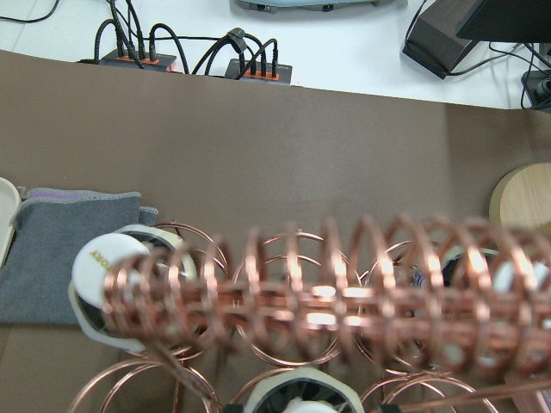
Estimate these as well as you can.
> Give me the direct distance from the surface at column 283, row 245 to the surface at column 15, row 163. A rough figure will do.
around 287mm
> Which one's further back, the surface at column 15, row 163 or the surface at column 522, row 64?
the surface at column 522, row 64
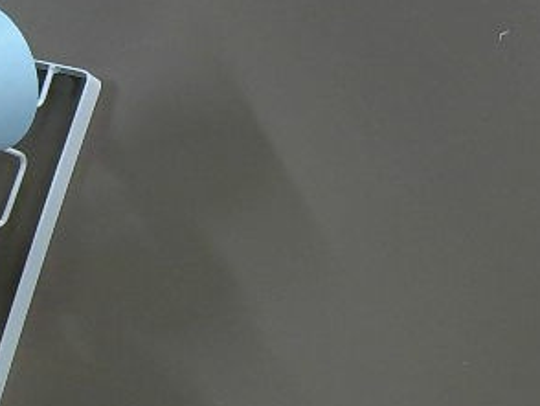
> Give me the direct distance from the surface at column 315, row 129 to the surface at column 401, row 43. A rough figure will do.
around 69mm
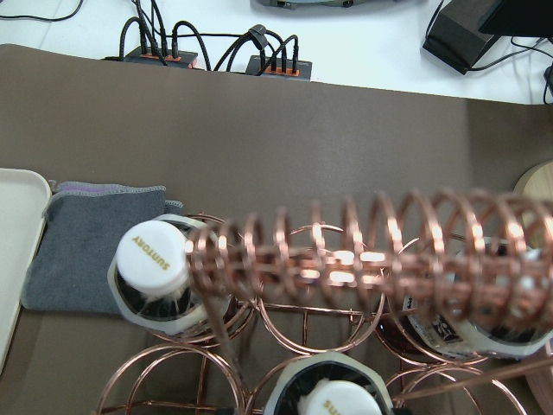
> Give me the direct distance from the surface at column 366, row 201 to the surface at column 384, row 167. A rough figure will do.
around 46mm
